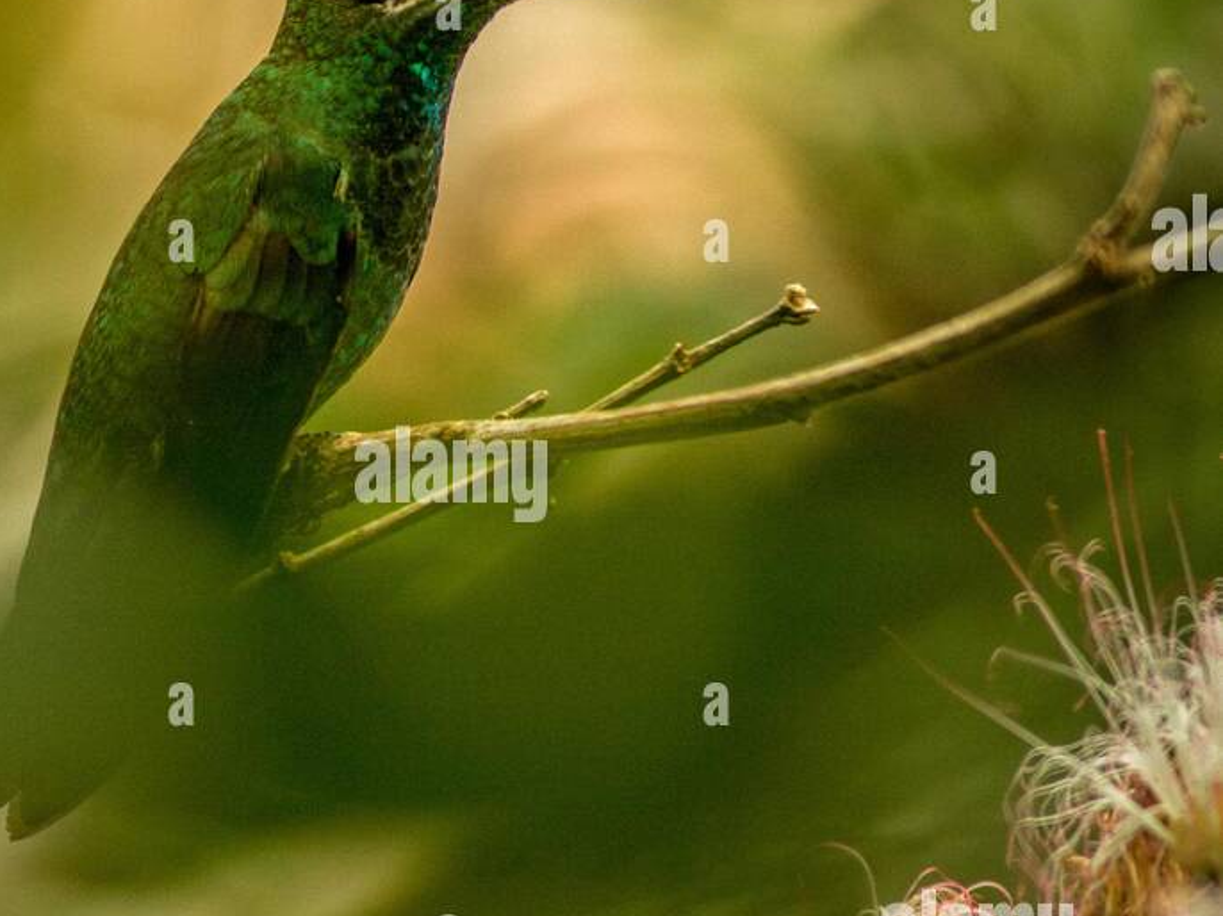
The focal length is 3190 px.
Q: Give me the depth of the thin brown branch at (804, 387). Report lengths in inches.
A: Estimated at 11.3 in.
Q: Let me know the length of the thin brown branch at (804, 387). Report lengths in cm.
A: 9.2 cm end to end.
